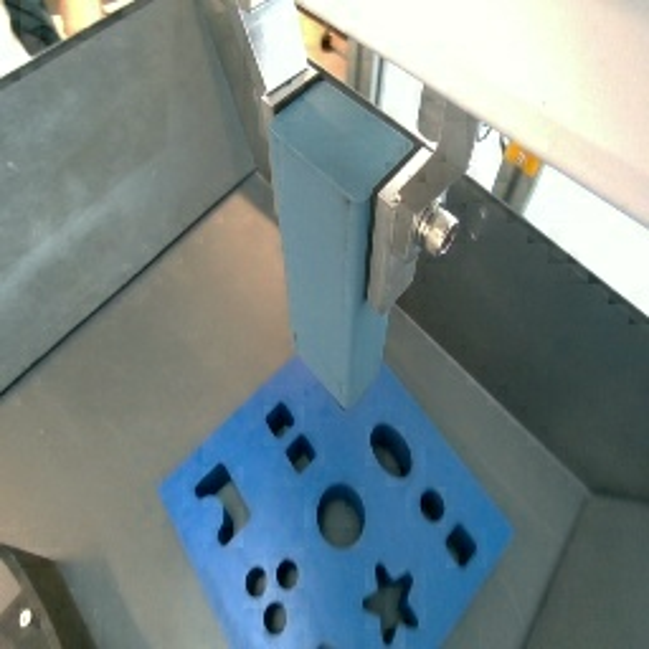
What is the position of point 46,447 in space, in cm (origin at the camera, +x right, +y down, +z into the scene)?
(-29.2, 10.0, 42.4)

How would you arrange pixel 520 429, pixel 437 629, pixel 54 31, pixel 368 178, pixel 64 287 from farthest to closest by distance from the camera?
1. pixel 54 31
2. pixel 64 287
3. pixel 520 429
4. pixel 437 629
5. pixel 368 178

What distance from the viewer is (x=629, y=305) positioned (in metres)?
0.319

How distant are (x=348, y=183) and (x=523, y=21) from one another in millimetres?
50

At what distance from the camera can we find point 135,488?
0.407 meters

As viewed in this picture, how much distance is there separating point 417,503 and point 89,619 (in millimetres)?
310

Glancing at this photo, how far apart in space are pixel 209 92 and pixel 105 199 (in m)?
0.181

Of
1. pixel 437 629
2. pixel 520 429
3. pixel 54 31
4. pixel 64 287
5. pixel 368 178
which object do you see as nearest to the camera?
pixel 368 178

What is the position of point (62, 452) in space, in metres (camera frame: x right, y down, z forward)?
(-0.274, 0.104, 0.422)

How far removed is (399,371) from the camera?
0.461 m

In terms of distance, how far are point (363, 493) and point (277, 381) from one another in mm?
117

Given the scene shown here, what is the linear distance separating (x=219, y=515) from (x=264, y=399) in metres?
0.091

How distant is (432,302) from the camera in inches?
18.02

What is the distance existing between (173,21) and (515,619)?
0.649m

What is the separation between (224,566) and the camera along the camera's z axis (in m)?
0.332

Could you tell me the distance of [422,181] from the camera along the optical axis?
4.12 inches

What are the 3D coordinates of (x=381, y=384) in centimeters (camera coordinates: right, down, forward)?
(6.5, 4.5, 40.0)

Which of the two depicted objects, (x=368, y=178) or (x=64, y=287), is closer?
(x=368, y=178)

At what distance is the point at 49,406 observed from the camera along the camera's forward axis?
442mm

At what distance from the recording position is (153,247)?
52.2cm

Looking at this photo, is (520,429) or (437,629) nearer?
(437,629)

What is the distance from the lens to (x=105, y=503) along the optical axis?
1.315ft

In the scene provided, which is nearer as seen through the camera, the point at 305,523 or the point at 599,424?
the point at 305,523
